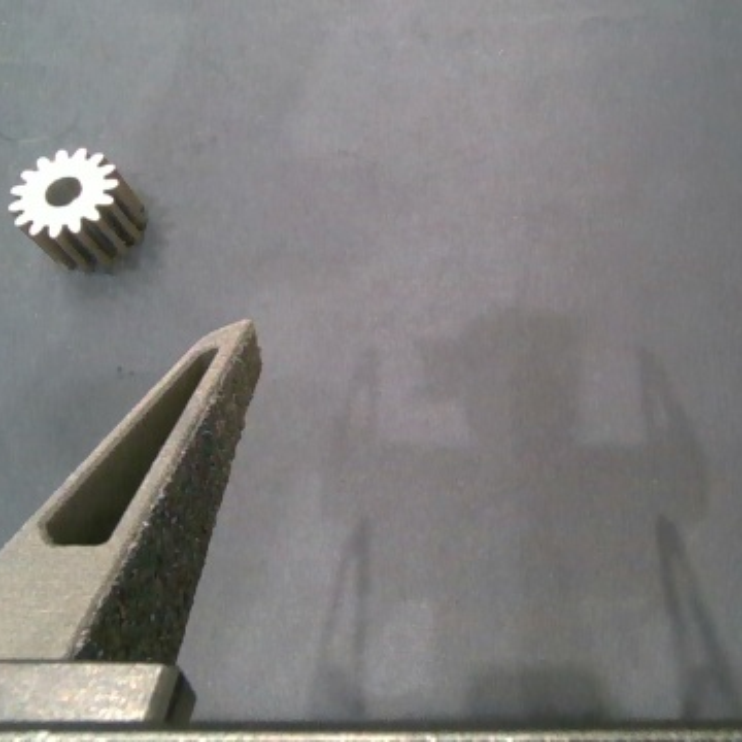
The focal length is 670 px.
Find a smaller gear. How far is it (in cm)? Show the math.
Location: (77, 205)
Edge pixels: (37, 167), (123, 253)
Size in pixels = sqrt((123 - 37)^2 + (253 - 167)^2) = 122 px
Actual size ≈ 4.5 cm
Depth = focal length * actual size / size in pixels = 670 * 4.5 / 122 = 24.7 cm
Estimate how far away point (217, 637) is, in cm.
21.5
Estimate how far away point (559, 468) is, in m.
0.234
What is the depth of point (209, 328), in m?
0.258
